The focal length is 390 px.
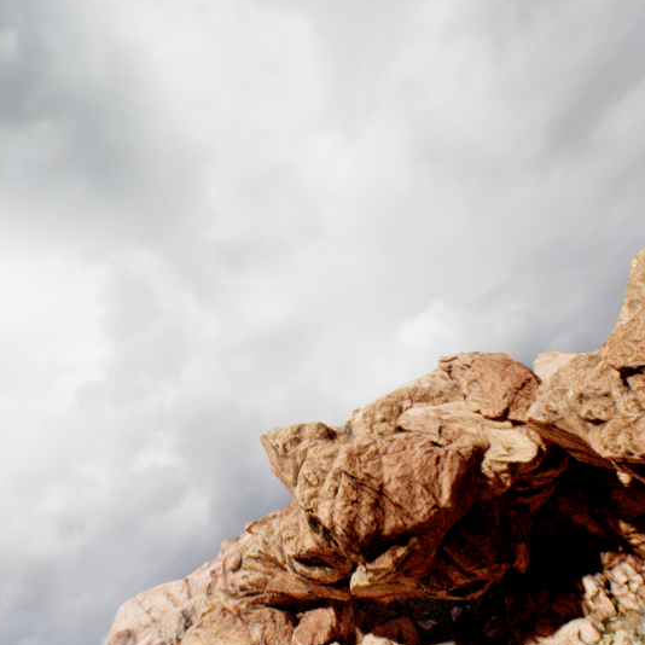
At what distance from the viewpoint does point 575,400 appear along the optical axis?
41883 millimetres

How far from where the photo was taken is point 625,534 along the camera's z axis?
186 feet

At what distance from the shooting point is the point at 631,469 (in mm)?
34407

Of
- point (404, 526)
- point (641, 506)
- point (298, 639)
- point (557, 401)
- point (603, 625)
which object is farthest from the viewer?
point (298, 639)

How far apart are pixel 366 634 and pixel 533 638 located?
35143 mm

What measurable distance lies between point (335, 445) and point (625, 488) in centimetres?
4130

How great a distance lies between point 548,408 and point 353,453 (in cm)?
2348

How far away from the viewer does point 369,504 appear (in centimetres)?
4865

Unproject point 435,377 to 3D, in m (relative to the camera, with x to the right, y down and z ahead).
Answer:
(21.05, 10.57, 74.30)

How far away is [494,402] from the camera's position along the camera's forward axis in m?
58.0

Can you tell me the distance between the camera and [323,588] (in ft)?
233

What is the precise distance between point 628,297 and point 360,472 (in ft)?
119

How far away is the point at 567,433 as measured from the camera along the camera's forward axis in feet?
155

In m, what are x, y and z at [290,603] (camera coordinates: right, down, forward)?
(-6.79, 58.23, 79.36)

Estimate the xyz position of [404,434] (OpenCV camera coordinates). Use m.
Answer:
(11.11, 15.60, 54.19)

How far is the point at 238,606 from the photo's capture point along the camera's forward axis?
256 ft

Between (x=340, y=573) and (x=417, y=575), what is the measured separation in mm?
20413

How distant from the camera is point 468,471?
51.4 metres

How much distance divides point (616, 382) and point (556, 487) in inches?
1490

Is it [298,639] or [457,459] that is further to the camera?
[298,639]

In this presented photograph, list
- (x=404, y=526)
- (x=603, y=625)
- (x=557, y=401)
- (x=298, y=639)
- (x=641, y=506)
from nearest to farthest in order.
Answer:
1. (x=557, y=401)
2. (x=404, y=526)
3. (x=603, y=625)
4. (x=641, y=506)
5. (x=298, y=639)

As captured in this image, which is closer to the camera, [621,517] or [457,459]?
[457,459]

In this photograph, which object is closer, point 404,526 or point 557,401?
point 557,401
